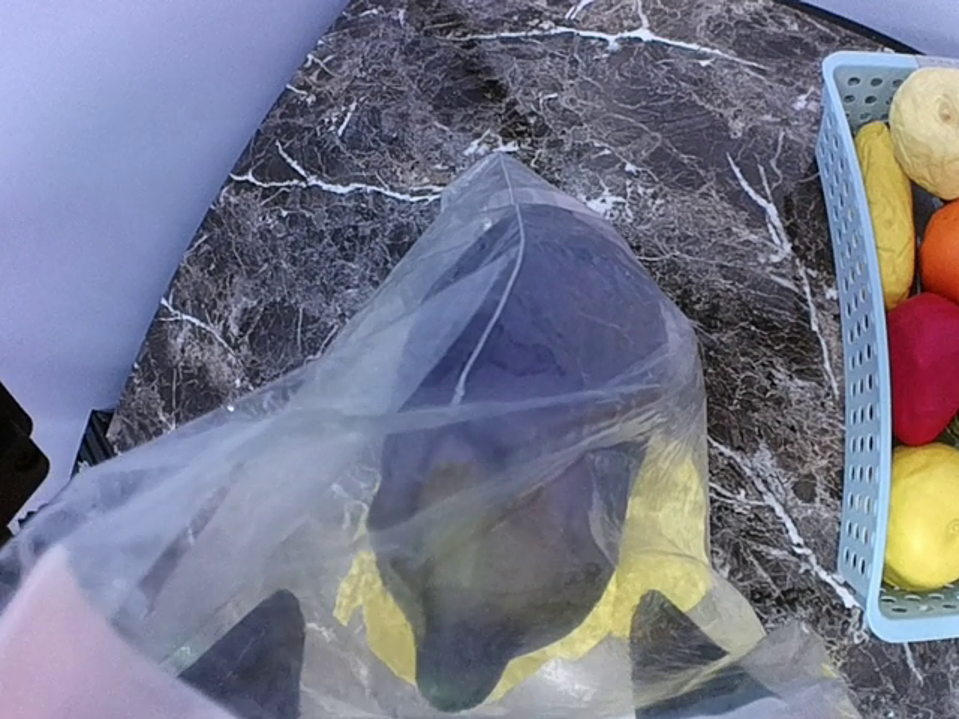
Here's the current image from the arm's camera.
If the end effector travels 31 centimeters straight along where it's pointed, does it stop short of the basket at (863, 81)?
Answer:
no
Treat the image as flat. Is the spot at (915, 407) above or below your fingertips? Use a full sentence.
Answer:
The spot at (915, 407) appears above the fingertips in the image.
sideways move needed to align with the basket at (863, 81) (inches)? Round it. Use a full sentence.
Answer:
Taken left-right from the claw, the basket at (863, 81) is located 9 inches to the right.
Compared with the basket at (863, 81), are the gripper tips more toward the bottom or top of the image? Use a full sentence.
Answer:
The gripper tips are closer to the bottom edge than the basket at (863, 81).
